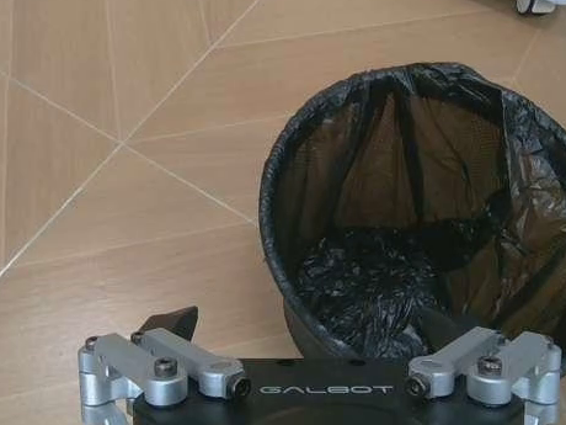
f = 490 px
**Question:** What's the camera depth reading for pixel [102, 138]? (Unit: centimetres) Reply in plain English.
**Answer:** Its depth is about 63.6 cm.

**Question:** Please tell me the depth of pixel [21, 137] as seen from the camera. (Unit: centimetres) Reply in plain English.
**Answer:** Depth: 63.2 cm.

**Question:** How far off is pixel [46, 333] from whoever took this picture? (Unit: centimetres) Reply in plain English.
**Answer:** 52.6 cm.

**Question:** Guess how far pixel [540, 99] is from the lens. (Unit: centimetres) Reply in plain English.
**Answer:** Roughly 69.4 cm.

